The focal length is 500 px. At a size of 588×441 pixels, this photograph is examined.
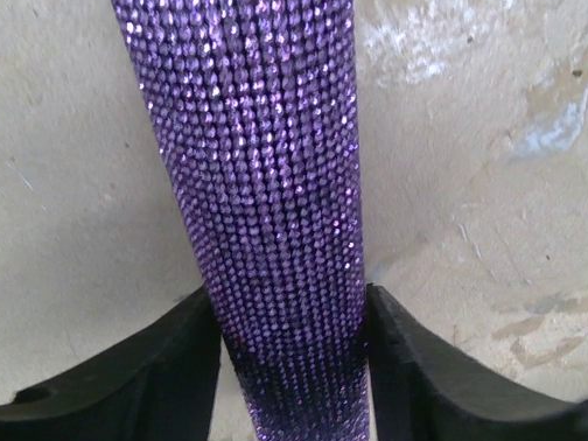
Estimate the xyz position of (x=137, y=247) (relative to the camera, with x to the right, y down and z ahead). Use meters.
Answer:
(-0.043, 0.007, 0.141)

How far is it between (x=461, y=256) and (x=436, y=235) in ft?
0.043

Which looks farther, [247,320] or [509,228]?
[509,228]

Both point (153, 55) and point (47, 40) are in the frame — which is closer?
point (153, 55)

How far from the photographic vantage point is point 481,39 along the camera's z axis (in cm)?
11.8

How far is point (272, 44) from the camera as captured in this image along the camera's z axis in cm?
8.1

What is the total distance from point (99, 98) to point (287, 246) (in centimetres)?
5.6

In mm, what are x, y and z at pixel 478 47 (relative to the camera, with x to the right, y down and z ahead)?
(45, -43, 119)

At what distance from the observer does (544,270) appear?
16.4 centimetres

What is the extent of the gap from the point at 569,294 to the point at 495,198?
0.057m

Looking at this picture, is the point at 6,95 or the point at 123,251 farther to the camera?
the point at 123,251

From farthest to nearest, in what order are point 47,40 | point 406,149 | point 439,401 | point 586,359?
point 586,359, point 406,149, point 47,40, point 439,401

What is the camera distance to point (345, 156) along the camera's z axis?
10.1cm

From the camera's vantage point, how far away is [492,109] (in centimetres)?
12.9

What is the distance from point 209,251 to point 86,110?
0.045 metres

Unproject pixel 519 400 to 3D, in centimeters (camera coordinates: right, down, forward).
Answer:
(3.0, 2.4, 6.5)

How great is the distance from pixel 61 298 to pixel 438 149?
115 mm

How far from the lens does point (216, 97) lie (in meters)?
0.085

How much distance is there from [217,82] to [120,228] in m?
0.068

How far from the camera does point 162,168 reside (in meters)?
0.129

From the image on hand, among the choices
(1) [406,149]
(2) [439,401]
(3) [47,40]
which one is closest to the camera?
(2) [439,401]

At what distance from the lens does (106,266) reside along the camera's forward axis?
5.65 inches

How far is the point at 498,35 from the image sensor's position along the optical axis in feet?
0.388
